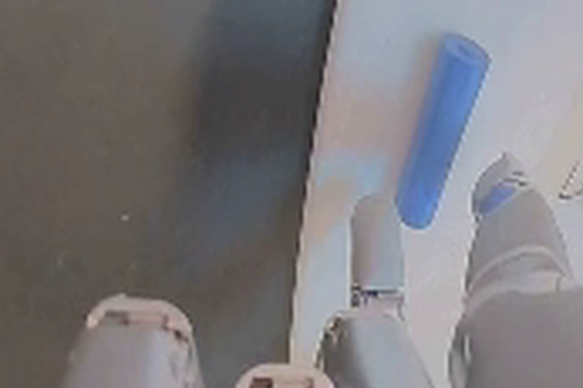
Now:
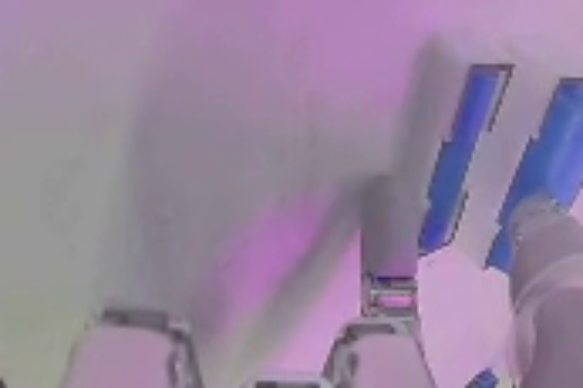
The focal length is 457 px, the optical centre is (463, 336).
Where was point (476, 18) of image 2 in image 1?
out of view
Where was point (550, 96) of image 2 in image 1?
out of view
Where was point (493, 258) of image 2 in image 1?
out of view
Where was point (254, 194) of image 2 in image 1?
[493, 118]
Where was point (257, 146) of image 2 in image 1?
[506, 88]
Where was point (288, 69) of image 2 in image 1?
[535, 47]
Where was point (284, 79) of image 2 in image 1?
[532, 52]
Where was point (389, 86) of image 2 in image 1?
[575, 73]
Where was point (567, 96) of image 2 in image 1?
out of view
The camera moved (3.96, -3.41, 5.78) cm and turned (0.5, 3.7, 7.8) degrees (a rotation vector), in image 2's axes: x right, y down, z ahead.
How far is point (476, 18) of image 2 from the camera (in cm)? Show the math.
In image 1: out of view, so can't triangulate
Depth ≈ 11.2 cm
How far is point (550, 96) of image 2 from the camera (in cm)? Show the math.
In image 1: out of view, so can't triangulate
Depth ≈ 13.3 cm
